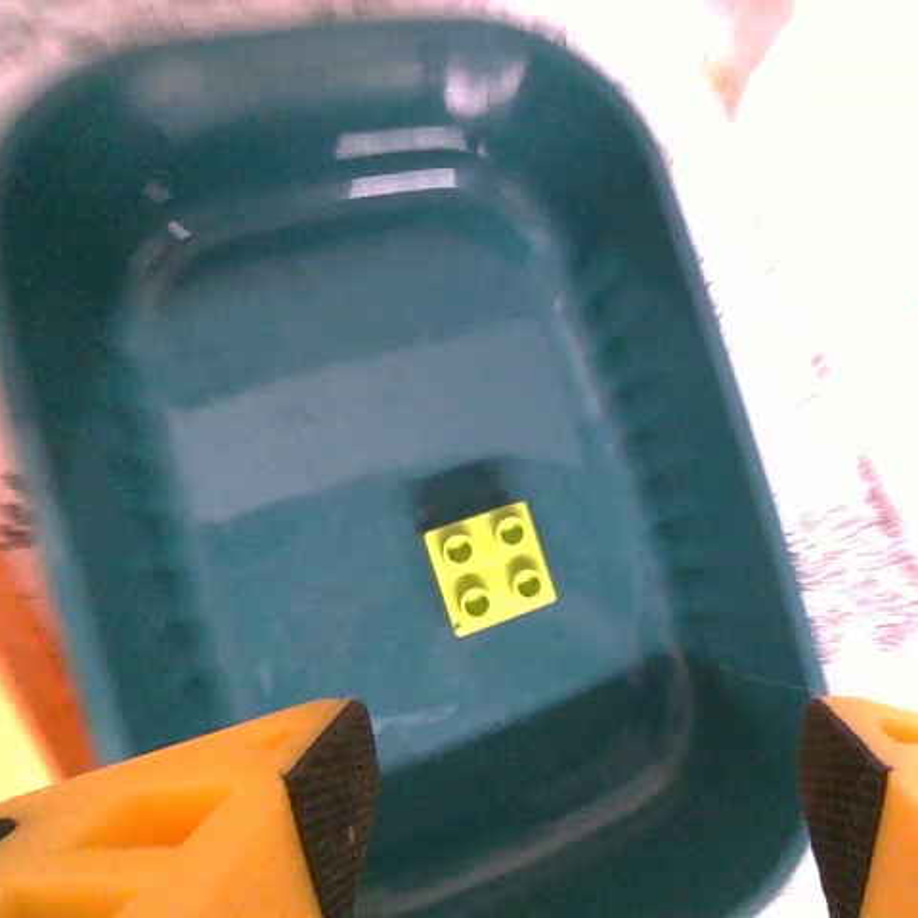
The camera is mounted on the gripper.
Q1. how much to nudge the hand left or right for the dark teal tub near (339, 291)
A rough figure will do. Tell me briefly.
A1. It comes to 8 cm left.

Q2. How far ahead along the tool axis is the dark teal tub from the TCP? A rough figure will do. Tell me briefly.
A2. About 16 cm, forward only.

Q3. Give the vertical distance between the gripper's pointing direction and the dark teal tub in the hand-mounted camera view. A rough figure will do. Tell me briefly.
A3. 2 cm up in the tool frame.

